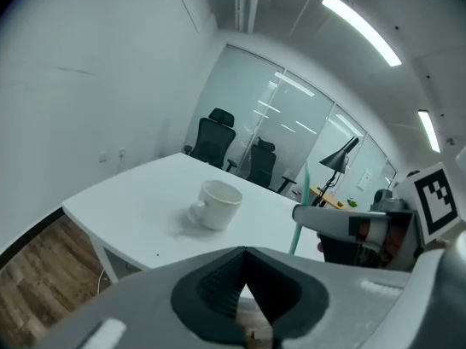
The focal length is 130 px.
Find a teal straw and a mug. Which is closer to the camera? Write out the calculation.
Teal straw: at (306, 177), depth: about 16.4 cm
Mug: at (216, 208), depth: about 24.2 cm
Compare the depths: 16.4 < 24.2
Answer: teal straw
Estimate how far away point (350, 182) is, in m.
2.230
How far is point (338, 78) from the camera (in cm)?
161.8
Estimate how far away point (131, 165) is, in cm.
129.6
